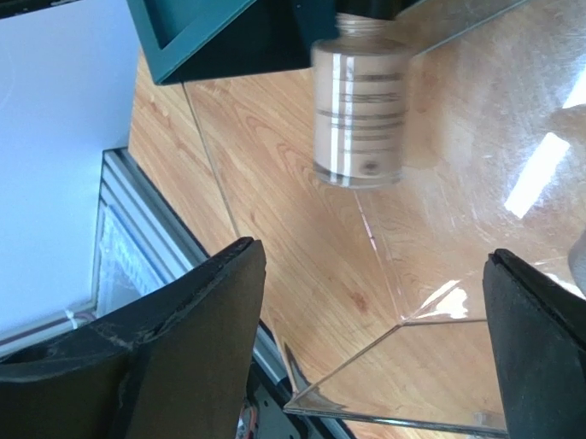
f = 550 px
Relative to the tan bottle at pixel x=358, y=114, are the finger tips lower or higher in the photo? Lower
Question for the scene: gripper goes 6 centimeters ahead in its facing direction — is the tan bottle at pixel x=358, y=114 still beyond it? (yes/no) Yes
